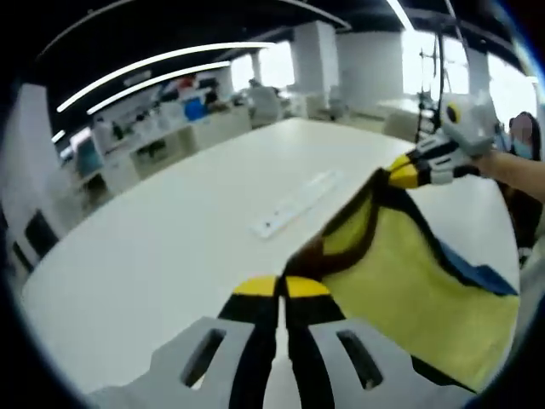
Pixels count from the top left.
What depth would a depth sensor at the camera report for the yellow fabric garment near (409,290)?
16.8 centimeters
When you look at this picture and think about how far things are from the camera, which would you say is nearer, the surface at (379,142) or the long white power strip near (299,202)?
the long white power strip near (299,202)
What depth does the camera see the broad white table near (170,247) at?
30.3 centimeters
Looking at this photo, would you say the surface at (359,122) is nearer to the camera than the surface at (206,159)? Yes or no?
no
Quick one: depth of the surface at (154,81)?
383.6 centimeters
